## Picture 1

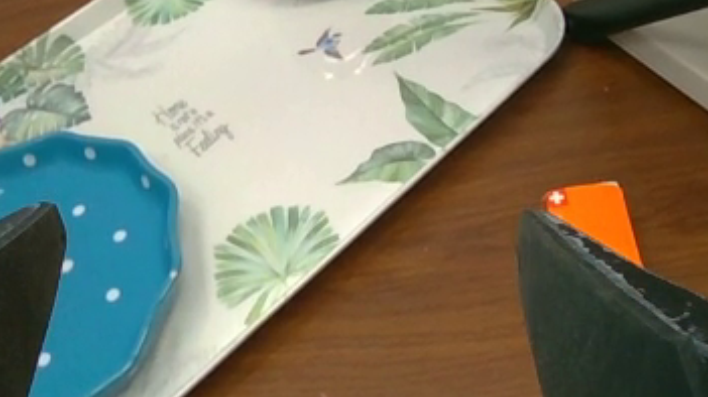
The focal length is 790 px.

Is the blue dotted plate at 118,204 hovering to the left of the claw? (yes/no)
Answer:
yes
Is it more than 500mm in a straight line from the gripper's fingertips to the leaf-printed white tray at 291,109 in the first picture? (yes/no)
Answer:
no
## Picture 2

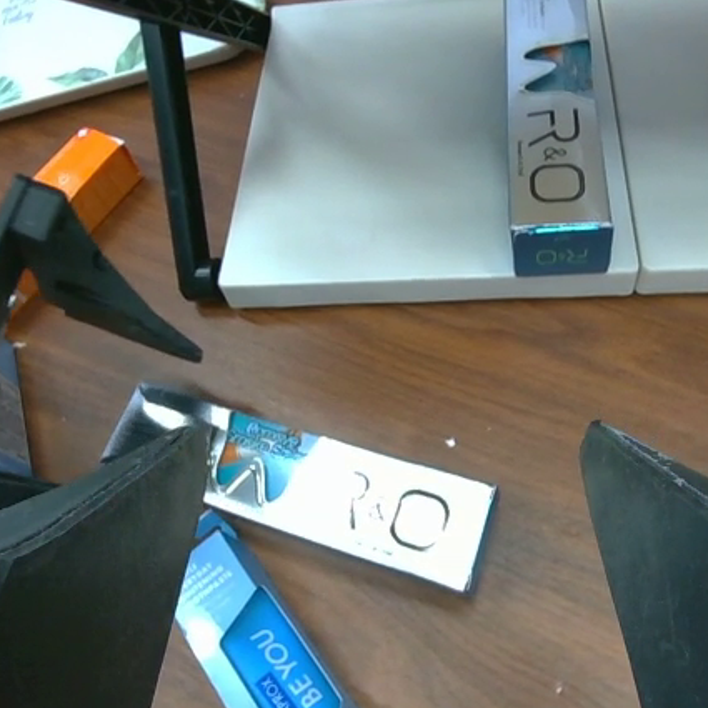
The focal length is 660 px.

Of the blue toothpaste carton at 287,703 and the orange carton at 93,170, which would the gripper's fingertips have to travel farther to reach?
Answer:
the orange carton
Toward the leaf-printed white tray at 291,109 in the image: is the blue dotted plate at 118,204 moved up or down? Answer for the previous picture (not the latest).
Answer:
up
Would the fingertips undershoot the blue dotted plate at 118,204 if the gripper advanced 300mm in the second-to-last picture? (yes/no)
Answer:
no
